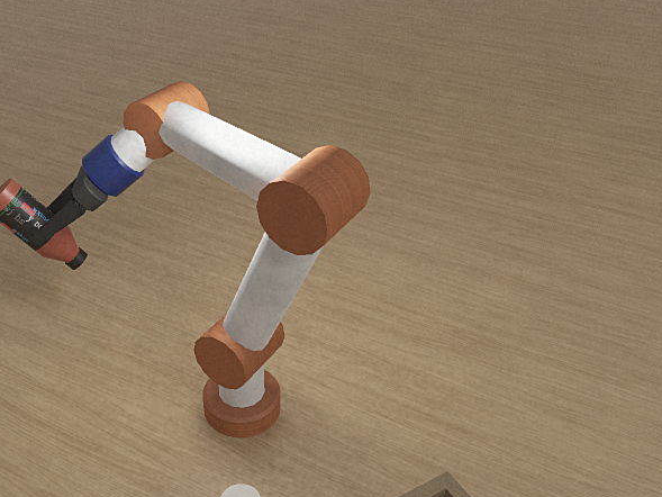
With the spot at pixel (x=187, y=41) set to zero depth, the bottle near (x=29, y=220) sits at -111.5 cm.
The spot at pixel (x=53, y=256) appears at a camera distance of 89.6 cm.
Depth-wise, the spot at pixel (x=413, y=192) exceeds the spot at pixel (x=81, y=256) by 40.3 cm.
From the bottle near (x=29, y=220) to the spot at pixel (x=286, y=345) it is 38.2 cm.
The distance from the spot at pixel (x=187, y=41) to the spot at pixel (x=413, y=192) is 100.4 cm.
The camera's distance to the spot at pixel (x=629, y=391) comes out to 92.4 cm.
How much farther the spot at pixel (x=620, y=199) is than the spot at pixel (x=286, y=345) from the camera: 37.9 cm.
